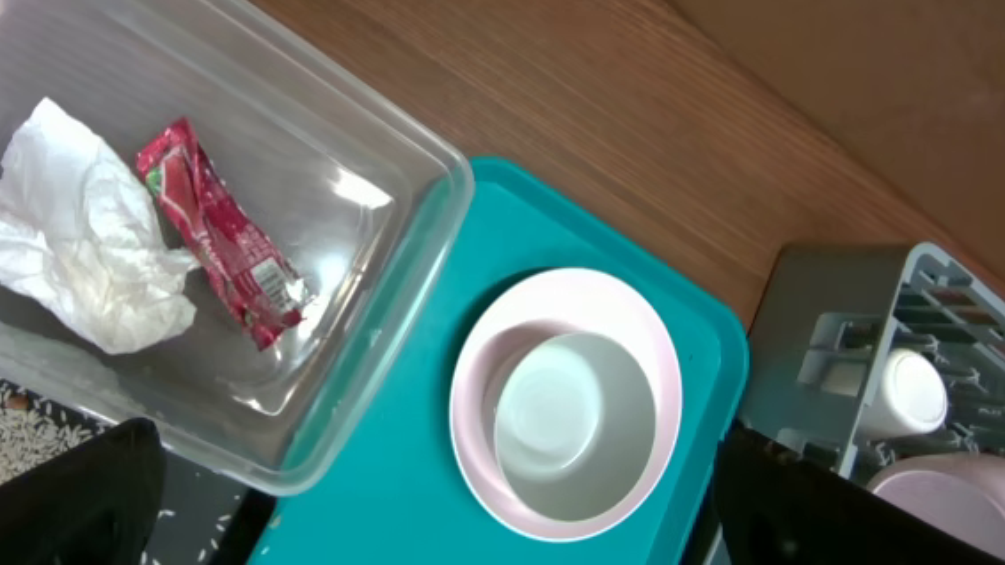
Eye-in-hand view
**I'd like to know the width of the red wrapper. Measure in centimeters.**
3.4

**What is the longest measurement of the red wrapper, in centimeters?**
12.9

**Give the depth of the red wrapper relative to the camera. Measure in centimeters.**
32.1

